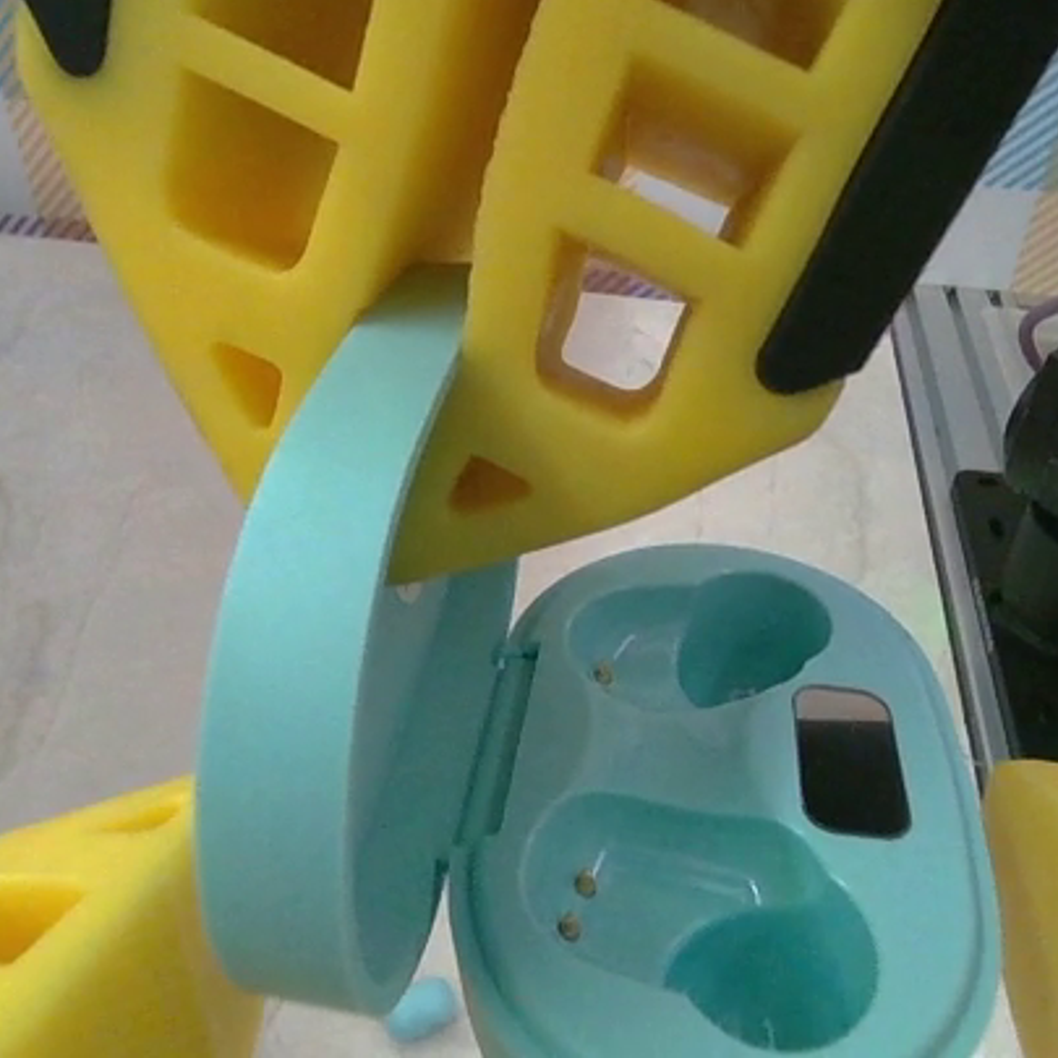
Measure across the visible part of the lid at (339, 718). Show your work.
True span: about 4.3 cm
Opposite edges: (274, 992), (446, 271)
Apparent span = sqrt((446 - 274)^2 + (992 - 271)^2) = 741 px
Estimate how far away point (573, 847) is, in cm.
7.7
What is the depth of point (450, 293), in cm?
6.7
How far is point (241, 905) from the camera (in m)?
0.05
